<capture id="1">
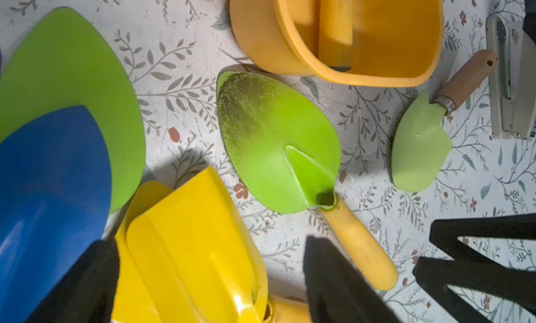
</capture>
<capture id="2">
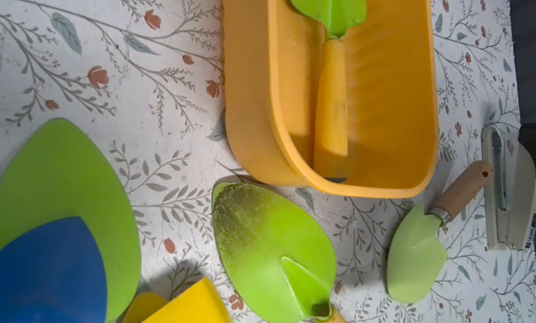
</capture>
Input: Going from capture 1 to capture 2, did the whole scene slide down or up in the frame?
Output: down
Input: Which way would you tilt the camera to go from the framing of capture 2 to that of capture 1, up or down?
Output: down
